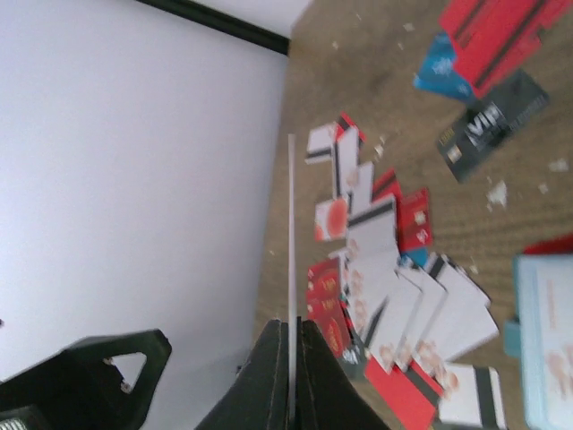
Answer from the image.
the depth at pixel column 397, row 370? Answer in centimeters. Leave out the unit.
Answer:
31.6
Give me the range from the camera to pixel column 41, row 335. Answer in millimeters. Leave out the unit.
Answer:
602
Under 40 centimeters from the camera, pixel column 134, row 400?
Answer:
yep
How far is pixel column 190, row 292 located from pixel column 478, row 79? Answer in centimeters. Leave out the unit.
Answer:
60.8
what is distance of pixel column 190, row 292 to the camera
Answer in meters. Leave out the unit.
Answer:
0.704
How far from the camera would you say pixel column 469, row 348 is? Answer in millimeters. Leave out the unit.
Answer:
257
